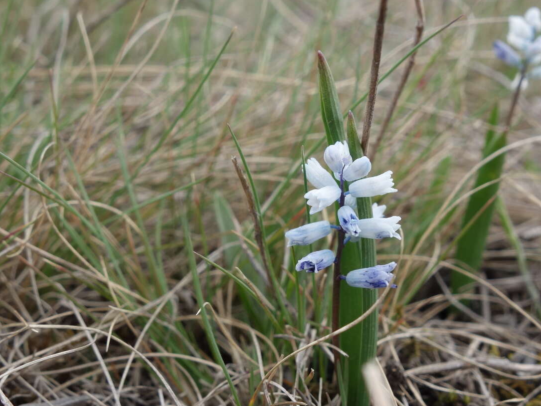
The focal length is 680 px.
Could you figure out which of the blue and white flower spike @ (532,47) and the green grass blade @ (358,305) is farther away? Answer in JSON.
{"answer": "blue and white flower spike"}
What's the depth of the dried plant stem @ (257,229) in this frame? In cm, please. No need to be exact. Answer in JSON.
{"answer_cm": 21}
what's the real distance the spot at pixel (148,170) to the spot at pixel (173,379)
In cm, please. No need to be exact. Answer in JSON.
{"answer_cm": 11}
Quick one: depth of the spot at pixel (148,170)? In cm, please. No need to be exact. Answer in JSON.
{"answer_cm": 33}
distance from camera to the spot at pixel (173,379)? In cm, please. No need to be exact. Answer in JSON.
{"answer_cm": 25}
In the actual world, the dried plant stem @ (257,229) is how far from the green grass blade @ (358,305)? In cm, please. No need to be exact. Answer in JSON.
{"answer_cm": 4}
